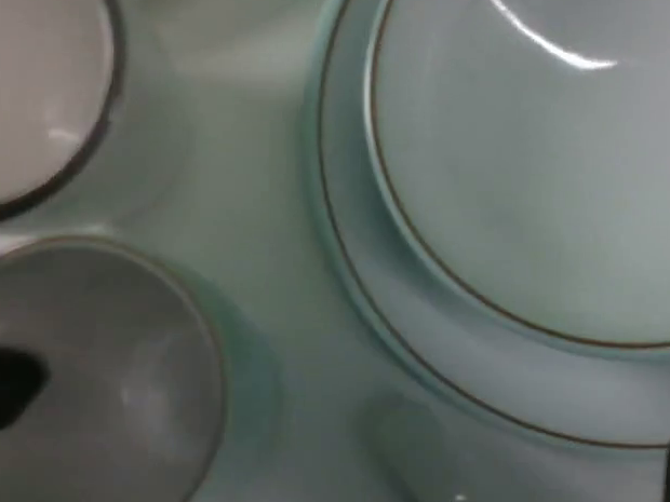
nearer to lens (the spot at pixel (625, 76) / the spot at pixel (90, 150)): The spot at pixel (90, 150).
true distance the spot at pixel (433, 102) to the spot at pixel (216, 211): 8 cm.
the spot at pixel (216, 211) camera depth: 30 cm.
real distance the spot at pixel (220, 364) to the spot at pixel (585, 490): 11 cm.
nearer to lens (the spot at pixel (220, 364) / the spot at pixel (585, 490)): The spot at pixel (220, 364).
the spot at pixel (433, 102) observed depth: 27 cm.
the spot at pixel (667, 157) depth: 27 cm.
